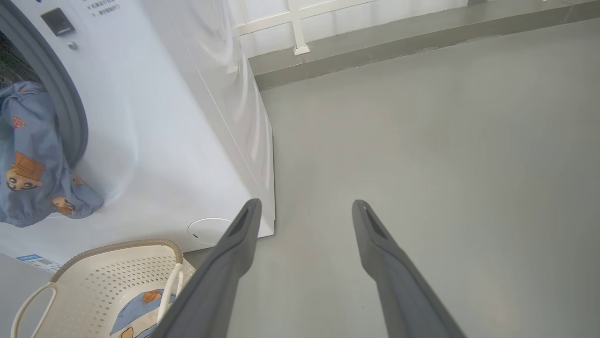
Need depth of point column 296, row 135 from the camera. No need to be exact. 79 cm
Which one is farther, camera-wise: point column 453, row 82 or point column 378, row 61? point column 378, row 61
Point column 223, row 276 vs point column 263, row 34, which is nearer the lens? point column 223, row 276
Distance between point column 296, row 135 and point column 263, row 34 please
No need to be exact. 66 cm
